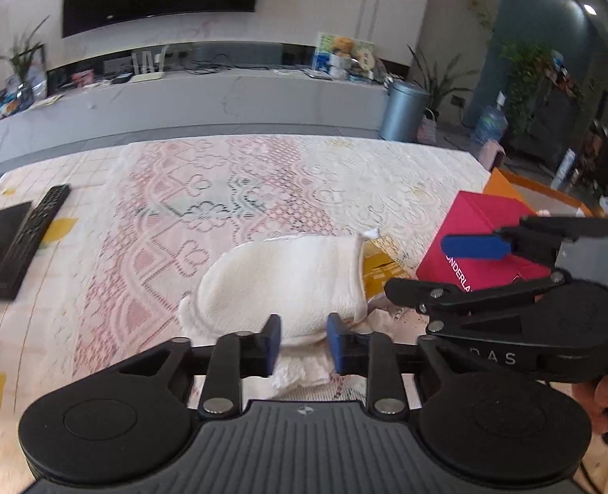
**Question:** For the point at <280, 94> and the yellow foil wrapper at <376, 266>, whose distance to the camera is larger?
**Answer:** The point at <280, 94>.

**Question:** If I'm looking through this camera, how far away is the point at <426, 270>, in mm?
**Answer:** I'd estimate 313 mm.

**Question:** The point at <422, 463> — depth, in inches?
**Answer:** About 1.6 in from the camera.

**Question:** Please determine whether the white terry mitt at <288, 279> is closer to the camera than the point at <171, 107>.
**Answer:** yes

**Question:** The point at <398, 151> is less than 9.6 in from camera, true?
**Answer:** no

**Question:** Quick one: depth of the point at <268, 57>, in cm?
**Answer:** Around 158.0 cm.

